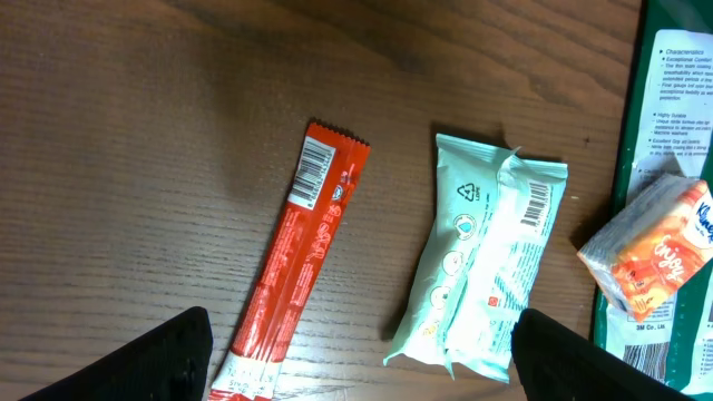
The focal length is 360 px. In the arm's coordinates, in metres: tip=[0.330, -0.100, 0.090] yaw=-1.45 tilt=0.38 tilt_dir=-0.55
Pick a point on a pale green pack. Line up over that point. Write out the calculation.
Pale green pack: pixel (501, 191)
Going straight down, the gripper lands at: (313, 239)
Error right in the image ≈ 0.094 m
Error up in the image ≈ 0.026 m
Image right, in the arm's axes = (cos(yaw), sin(yaw)) = (cos(-1.45), sin(-1.45)) = (0.121, -0.993)
Image up, in the arm's axes = (-sin(yaw), cos(yaw)) = (0.993, 0.121)
Move = error right × image right + error up × image up = 0.094 × (0.121, -0.993) + 0.026 × (0.993, 0.121) = (0.037, -0.090) m
Target = tip + move = (0.330, -0.100) + (0.037, -0.090) = (0.367, -0.190) m
Distance to move = √(0.037² + (-0.090)²) = 0.097 m
Lined up before moving (within 0.02 m)? 0.097 ≥ 0.02, so no
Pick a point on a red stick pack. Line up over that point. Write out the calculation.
Red stick pack: pixel (332, 159)
Going straight down, the gripper lands at: (313, 239)
Error right in the image ≈ 0.011 m
Error up in the image ≈ 0.040 m
Image right, in the arm's axes = (cos(yaw), sin(yaw)) = (cos(-1.45), sin(-1.45)) = (0.121, -0.993)
Image up, in the arm's axes = (-sin(yaw), cos(yaw)) = (0.993, 0.121)
Move = error right × image right + error up × image up = 0.011 × (0.121, -0.993) + 0.040 × (0.993, 0.121) = (0.041, -0.006) m
Target = tip + move = (0.330, -0.100) + (0.041, -0.006) = (0.371, -0.106) m
Distance to move = √(0.041² + (-0.006)²) = 0.041 m
Lined up before moving (within 0.02 m)? 0.041 ≥ 0.02, so no
